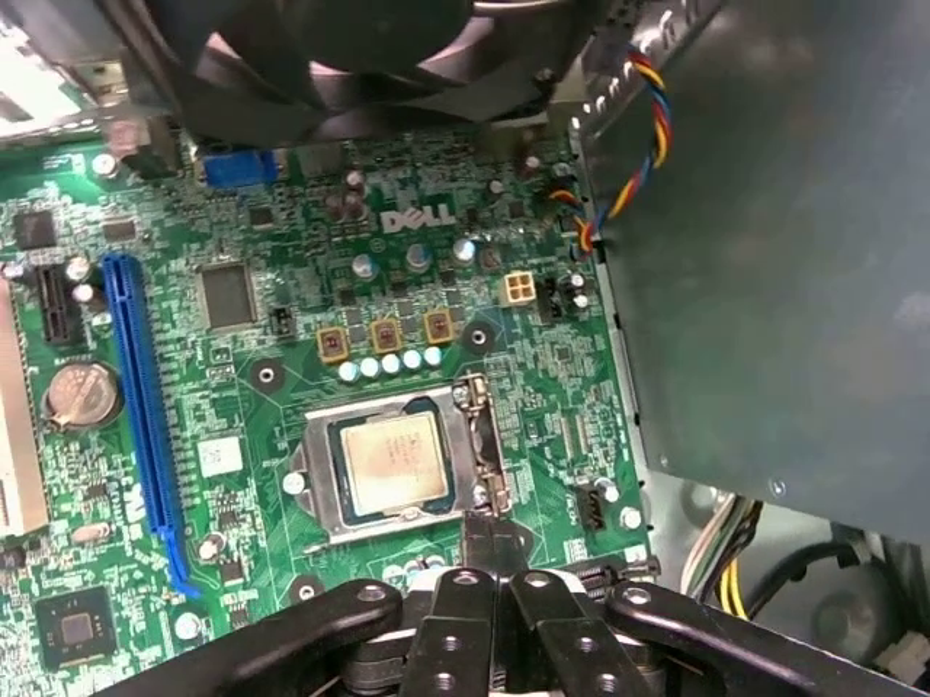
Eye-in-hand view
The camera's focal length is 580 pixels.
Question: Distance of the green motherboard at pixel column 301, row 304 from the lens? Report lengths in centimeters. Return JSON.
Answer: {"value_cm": 20.1}

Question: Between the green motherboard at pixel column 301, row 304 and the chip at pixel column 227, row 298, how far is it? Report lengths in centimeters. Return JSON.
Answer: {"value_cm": 2.5}

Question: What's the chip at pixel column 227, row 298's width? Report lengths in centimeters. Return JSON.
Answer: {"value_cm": 1.7}

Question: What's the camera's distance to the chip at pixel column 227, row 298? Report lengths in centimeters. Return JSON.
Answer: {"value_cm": 19.6}

